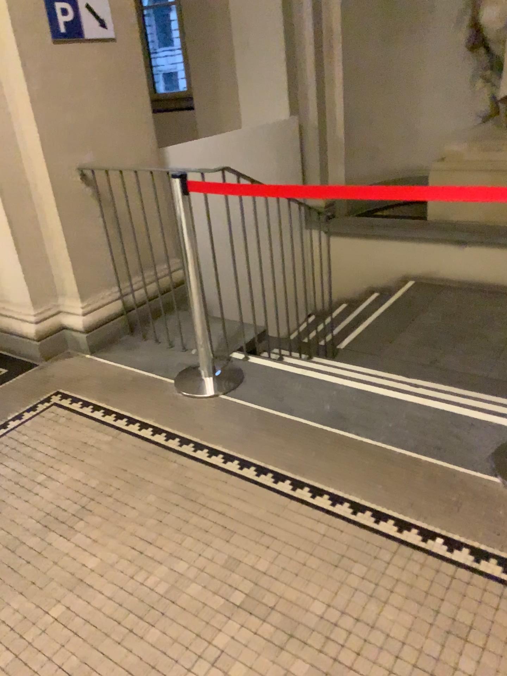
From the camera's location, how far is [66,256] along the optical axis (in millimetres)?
3088

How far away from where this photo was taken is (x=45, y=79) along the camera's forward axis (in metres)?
2.80

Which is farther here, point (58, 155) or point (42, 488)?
point (58, 155)

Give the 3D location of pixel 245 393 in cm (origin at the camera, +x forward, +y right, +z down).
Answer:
(263, -3, 30)

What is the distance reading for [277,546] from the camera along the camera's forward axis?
1771 millimetres

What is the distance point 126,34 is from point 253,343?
1.90 m

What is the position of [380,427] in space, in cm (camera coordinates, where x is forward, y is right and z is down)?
(229, 53, 40)

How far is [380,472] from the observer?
2045mm

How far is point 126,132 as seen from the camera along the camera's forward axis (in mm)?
3273

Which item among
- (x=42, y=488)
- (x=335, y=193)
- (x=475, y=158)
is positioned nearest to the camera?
(x=335, y=193)

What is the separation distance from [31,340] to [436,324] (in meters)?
2.85

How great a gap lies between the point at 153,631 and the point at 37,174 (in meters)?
2.34

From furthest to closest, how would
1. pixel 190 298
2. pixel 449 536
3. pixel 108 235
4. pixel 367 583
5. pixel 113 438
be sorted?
1. pixel 108 235
2. pixel 190 298
3. pixel 113 438
4. pixel 449 536
5. pixel 367 583

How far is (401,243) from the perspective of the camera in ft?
16.2

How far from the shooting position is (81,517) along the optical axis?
1979mm

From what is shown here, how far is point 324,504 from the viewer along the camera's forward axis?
1.92 meters

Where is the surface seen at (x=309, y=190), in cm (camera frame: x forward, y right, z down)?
(210, 21, -53)

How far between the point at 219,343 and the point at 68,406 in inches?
35.1

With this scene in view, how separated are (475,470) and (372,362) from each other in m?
1.73

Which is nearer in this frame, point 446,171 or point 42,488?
point 42,488

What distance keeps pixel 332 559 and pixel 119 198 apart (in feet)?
7.48

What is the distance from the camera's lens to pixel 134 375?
9.63ft

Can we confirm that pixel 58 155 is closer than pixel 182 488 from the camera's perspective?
No
